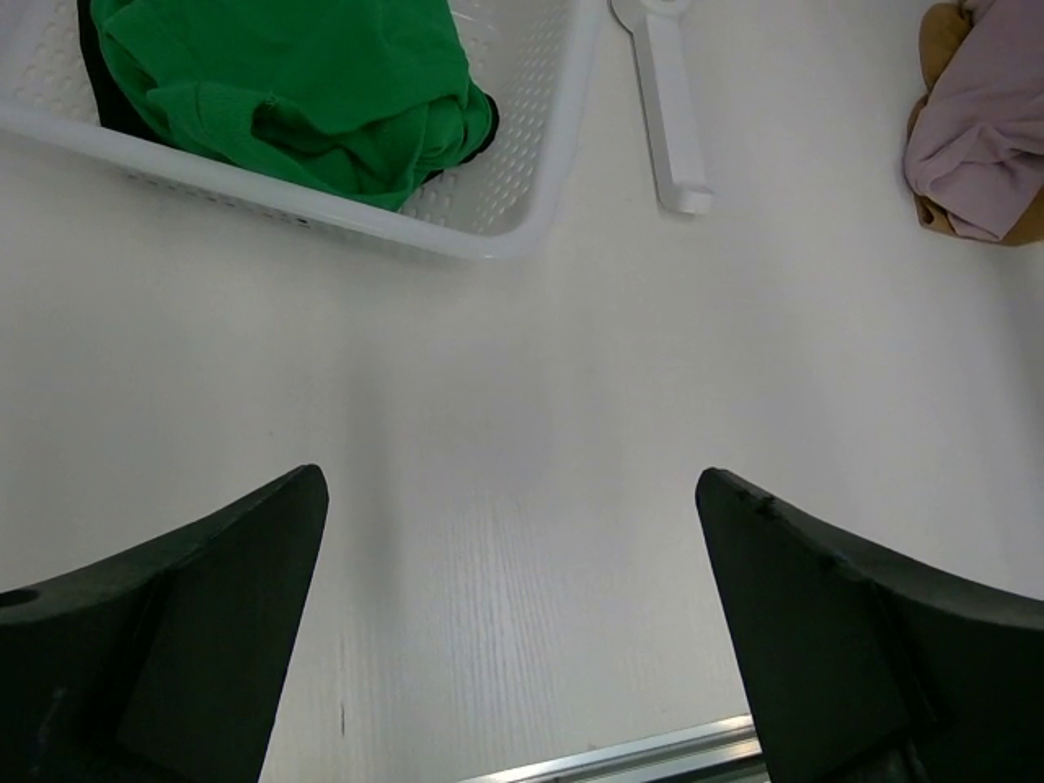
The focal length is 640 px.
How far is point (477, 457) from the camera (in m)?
0.38
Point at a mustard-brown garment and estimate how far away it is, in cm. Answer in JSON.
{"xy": [948, 39], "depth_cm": 57.1}
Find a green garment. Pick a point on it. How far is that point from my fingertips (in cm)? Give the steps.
Where the fingertips would meet: pixel (516, 480), depth ≈ 14.9 cm
Green garment: pixel (349, 98), depth ≈ 30.4 cm
Ahead = object depth - fingertip depth = 30.4 - 14.9 = 15.5 cm
Right of the fingertips ≈ -8.2 cm
Down from the fingertips ≈ -16.3 cm
Straight-line distance = √(ahead² + right² + down²) = √(15.5² + (-8.2)² + (-16.3)²) = 23.9 cm
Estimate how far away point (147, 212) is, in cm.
36.1
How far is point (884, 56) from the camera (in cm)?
55.7
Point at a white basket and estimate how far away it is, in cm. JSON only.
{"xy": [486, 207], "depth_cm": 37.9}
